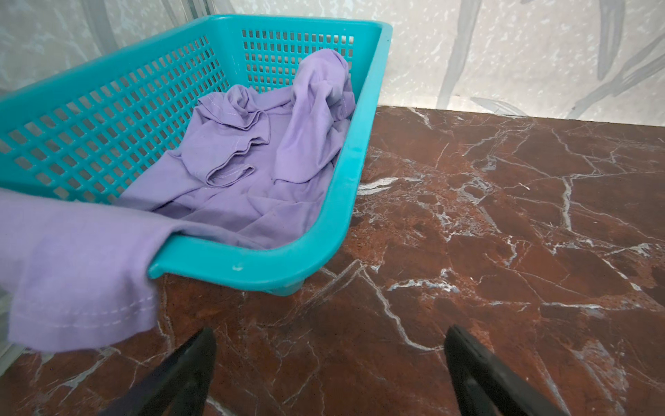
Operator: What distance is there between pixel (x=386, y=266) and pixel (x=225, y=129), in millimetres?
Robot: Approximately 250 millimetres.
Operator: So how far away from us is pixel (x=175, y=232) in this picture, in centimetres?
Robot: Depth: 9 centimetres.
